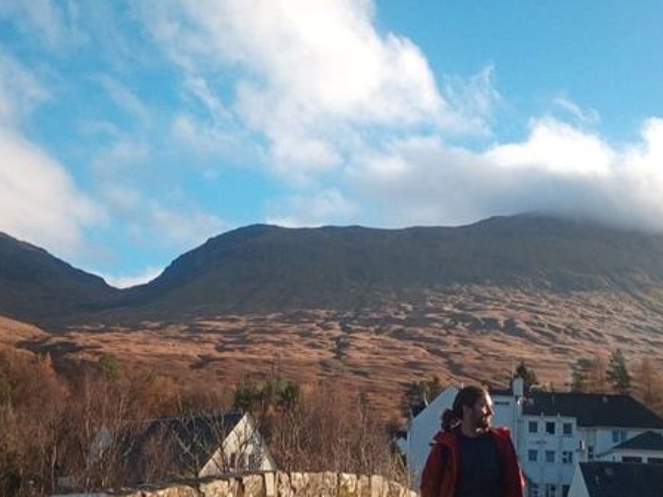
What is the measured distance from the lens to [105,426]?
14.4 meters

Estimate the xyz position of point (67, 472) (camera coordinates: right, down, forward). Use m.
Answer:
(-4.25, 3.62, 14.88)

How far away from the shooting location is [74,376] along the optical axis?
5689cm

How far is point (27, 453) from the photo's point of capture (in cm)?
1594

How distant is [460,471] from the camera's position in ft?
19.6

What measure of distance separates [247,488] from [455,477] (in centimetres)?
271

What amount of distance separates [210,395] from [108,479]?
33.1 meters

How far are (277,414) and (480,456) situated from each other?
24013 mm

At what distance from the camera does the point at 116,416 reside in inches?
636

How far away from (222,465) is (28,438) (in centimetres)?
376

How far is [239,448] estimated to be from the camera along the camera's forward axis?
18.0m

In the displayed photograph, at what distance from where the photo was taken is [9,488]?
47.3 ft

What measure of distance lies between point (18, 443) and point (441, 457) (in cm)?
1171

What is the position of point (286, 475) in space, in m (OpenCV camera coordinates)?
(-0.45, 2.29, 9.24)

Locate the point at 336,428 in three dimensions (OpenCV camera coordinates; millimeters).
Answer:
(134, 4571, 23310)

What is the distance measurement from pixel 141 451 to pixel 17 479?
2079 millimetres

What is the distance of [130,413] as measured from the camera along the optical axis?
19832mm

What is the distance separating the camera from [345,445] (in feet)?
63.1
